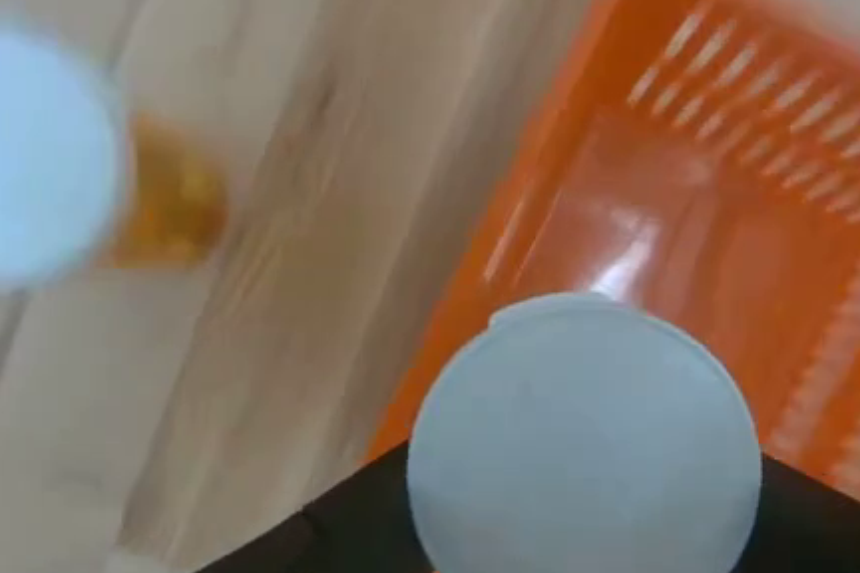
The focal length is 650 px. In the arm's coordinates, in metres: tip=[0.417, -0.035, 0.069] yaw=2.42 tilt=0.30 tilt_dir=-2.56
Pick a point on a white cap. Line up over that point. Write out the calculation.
White cap: at (584, 466)
Going straight down, the gripper lands at: (565, 453)
Error right in the picture ≈ -0.003 m
Error up in the picture ≈ 0.004 m
Picture right, in the arm's axes = (cos(yaw), sin(yaw)) = (cos(2.42), sin(2.42)) = (-0.751, 0.661)
Picture up, in the arm's axes = (-sin(yaw), cos(yaw)) = (-0.661, -0.751)
Move = error right · picture right + error up · picture up = -0.003 · (-0.751, 0.661) + 0.004 · (-0.661, -0.751) = (0.000, -0.005) m
New position = tip + move = (0.417, -0.035) + (0.000, -0.005) = (0.417, -0.040) m
Length of the move = √(0.000² + (-0.005)²) = 0.005 m
Lined up before moving (within 0.02 m)? 0.005 < 0.02, so yes
